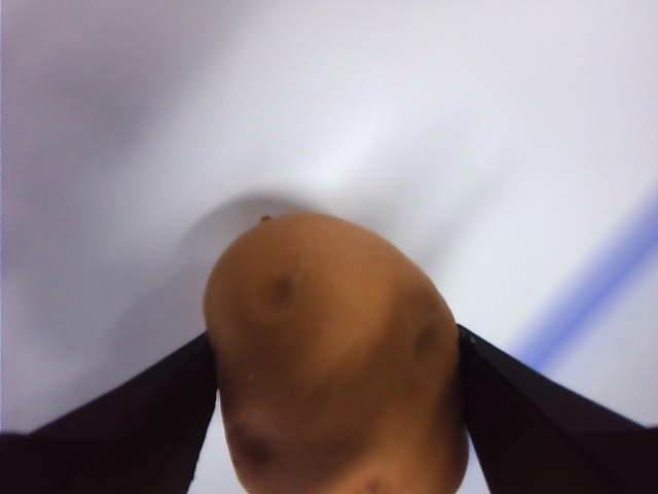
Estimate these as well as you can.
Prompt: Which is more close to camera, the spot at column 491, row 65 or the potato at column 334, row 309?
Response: potato at column 334, row 309

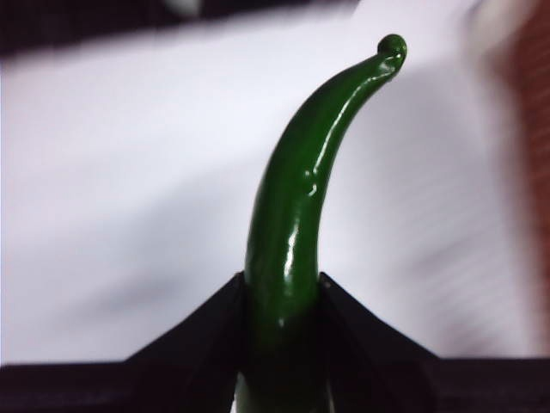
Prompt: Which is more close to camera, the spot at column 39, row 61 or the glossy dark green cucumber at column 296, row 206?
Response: glossy dark green cucumber at column 296, row 206

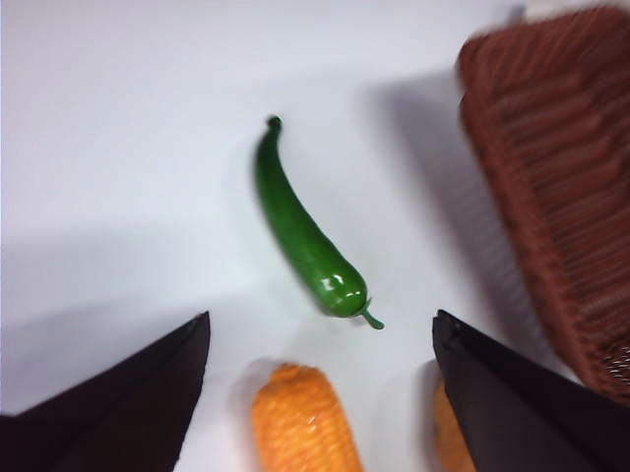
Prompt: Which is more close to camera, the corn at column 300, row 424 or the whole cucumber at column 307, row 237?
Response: corn

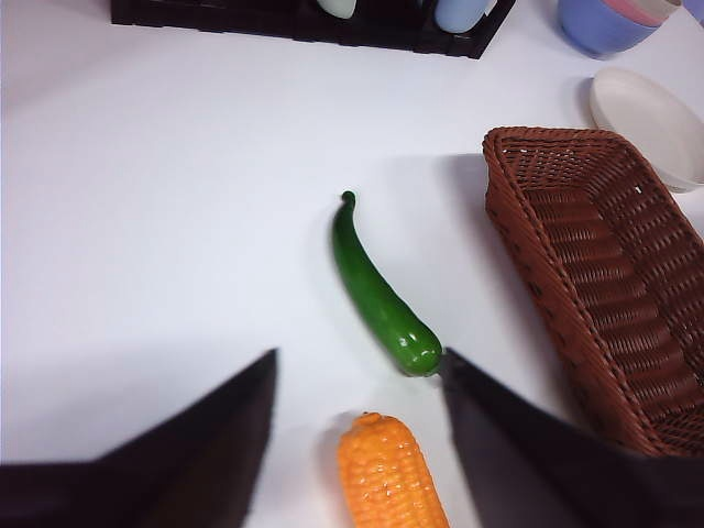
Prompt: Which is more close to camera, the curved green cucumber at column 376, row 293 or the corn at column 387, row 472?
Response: corn

